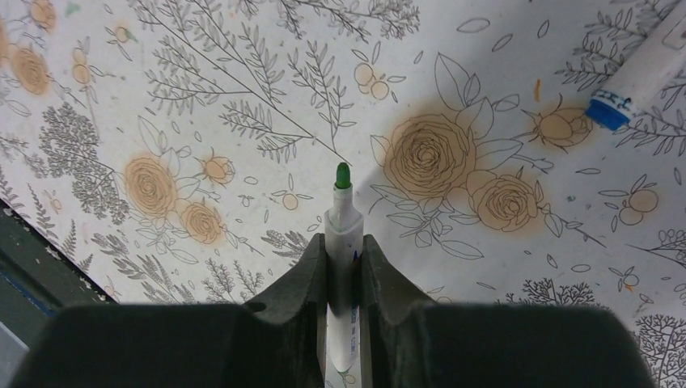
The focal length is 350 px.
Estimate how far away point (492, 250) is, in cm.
16.7
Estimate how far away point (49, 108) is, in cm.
22.5
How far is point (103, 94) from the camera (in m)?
0.21
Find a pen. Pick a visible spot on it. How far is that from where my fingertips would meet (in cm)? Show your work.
Where the fingertips would meet: at (344, 241), depth ≈ 14.9 cm
Pen: at (620, 100), depth ≈ 12.2 cm
Forward = object depth - fingertip depth = 12.2 - 14.9 = -2.7 cm
Right of the fingertips ≈ 9.8 cm
Down from the fingertips ≈ -5.3 cm
Straight-line distance = √(forward² + right² + down²) = √((-2.7)² + 9.8² + (-5.3)²) = 11.5 cm
